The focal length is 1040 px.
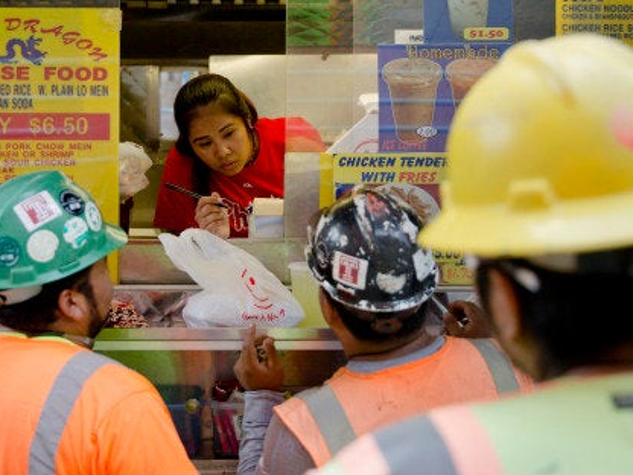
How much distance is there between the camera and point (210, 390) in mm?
3111

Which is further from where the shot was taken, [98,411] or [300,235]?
[300,235]

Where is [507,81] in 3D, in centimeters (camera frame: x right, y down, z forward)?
(23, -19, 128)

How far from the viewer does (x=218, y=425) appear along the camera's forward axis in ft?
10.2

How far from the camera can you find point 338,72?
3564 mm

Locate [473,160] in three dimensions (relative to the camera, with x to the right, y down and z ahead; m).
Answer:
(0.20, -0.10, 1.31)

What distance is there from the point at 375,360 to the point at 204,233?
3.43 ft

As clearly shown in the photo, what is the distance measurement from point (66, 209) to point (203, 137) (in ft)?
8.41

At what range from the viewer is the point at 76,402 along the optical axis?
6.92ft

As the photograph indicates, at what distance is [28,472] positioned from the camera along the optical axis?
6.84 ft

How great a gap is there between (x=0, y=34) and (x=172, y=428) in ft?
6.27

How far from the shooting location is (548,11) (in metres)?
3.49

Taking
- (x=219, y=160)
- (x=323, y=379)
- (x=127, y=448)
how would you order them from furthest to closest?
(x=219, y=160) > (x=323, y=379) > (x=127, y=448)

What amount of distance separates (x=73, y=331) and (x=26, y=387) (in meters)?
0.28

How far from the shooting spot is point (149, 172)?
6.08m

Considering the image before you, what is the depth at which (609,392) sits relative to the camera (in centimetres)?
120

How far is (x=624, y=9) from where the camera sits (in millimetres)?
3455

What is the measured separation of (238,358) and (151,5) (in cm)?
364

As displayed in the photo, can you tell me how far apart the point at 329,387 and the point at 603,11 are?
72.2 inches

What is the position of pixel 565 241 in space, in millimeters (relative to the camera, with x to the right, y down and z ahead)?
(283, 4, 1181)

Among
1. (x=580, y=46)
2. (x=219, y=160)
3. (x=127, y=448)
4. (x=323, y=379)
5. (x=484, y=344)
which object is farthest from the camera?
(x=219, y=160)

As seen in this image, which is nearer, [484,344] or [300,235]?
[484,344]

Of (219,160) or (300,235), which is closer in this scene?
(300,235)
